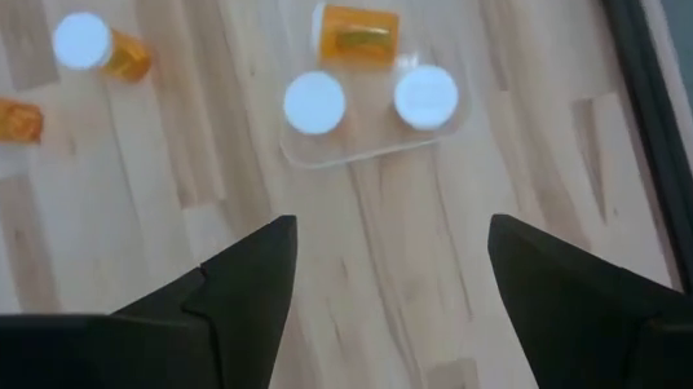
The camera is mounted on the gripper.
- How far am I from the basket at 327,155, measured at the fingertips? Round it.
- About 10 inches.
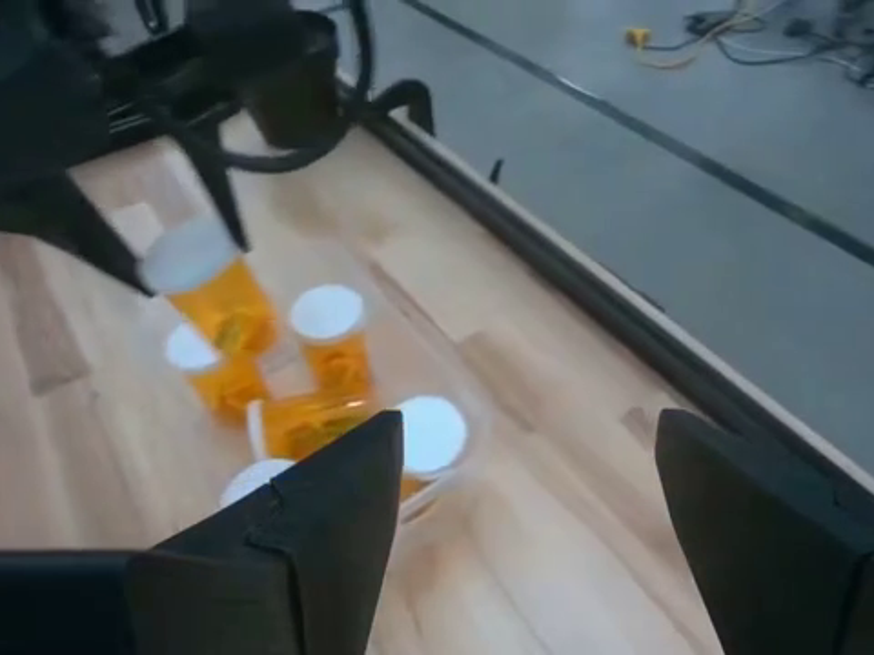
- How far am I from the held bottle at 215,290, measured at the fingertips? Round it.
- About 9 inches.
